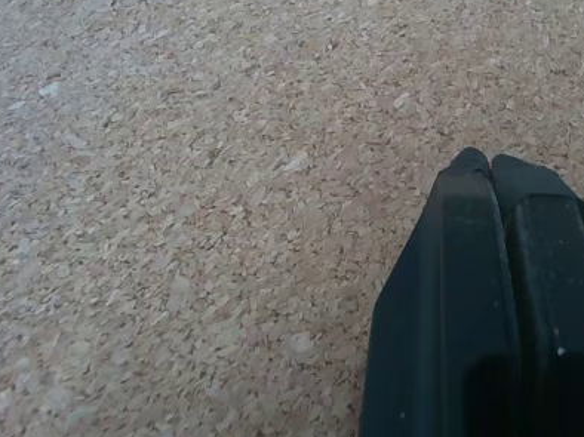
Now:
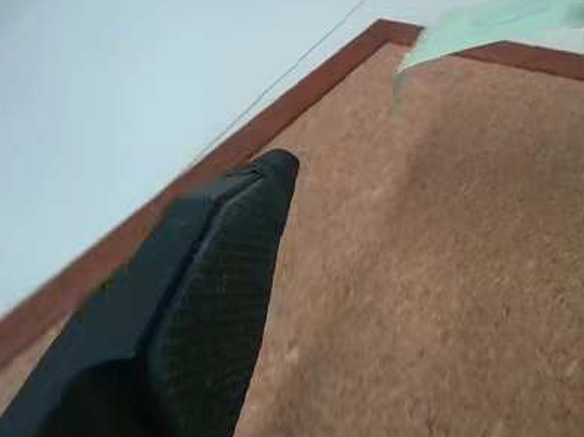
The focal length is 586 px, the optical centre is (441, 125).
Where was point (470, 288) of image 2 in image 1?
[294, 23]
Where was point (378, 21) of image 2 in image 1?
out of view
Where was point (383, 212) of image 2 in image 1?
out of view
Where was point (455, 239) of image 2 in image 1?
out of view
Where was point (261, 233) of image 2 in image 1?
on the gripper
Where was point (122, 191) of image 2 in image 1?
out of view
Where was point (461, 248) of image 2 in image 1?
out of view
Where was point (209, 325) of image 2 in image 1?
on the gripper
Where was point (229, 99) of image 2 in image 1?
out of view
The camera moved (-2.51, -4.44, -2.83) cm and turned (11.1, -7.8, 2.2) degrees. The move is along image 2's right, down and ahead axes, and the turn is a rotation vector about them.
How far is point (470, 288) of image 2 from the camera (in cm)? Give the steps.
Same point in image 1: (294, 23)
Lens distortion: small
With the camera's turn undone = (294, 23) rotated by (-11.1, 7.8, -2.2) degrees = (377, 143)
Shift in y = 143 - 288 = -145 px
Pixels from centre = 143 - 125 = 18 px
Depth = (focal length × move down - pixels from centre × move ahead) / shift = (586 × (-4.44) - 18 × (-2.83)) / (-145) = (-2601.84 - (-50.94)) / (-145) = -2550.9 / (-145) = 17.6 cm
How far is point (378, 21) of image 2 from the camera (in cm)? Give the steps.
Same point in image 1: out of view, so can't triangulate
Depth by eye ≈ 32.0 cm
